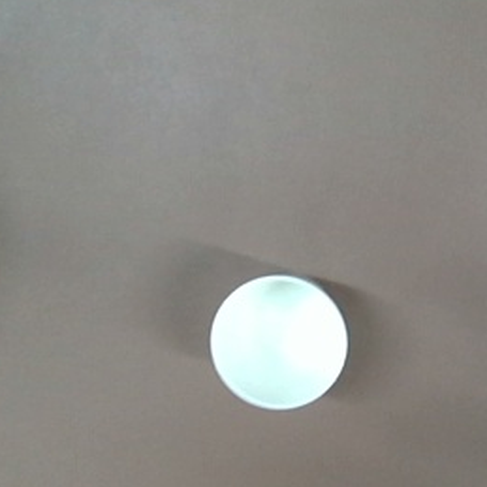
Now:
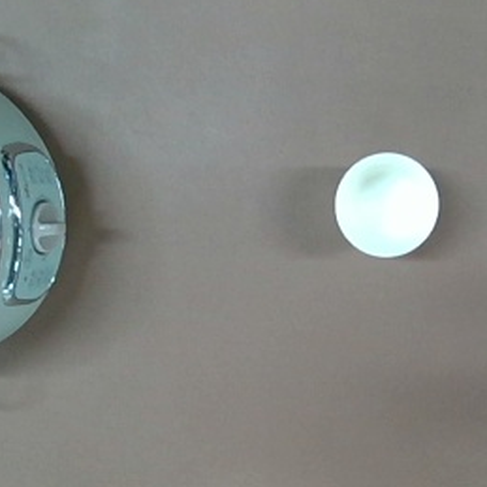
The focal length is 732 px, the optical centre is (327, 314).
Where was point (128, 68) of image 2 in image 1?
[14, 60]
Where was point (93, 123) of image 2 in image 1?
out of view
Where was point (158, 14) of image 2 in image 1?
[68, 2]
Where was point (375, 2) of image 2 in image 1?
[344, 66]
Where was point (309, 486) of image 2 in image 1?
out of view
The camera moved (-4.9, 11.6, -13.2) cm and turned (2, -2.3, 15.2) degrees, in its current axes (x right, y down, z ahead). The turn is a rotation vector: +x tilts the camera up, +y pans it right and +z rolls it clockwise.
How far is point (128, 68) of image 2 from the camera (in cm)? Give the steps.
Match in image 1: (14, 60)
Lens distortion: small
With the camera's turn undone = (14, 60) rotated by (-2, 2.3, -15.2) degrees = (0, 176)
Shift in x = 0 - 128 = -128 px
Pixels from centre = 0 - 327 = -327 px
Depth = (focal length * move right - pixels from centre * move ahead) / shift = (732 * (-4.9) - (-327) * (-13.2)) / (-128) = (-3586.8 - 4316.4) / (-128) = -7903.2 / (-128) = 61.7 cm
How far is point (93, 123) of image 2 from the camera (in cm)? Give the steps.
Match in image 1: out of view, so can't triangulate
Estimated depth ≈ 62.1 cm
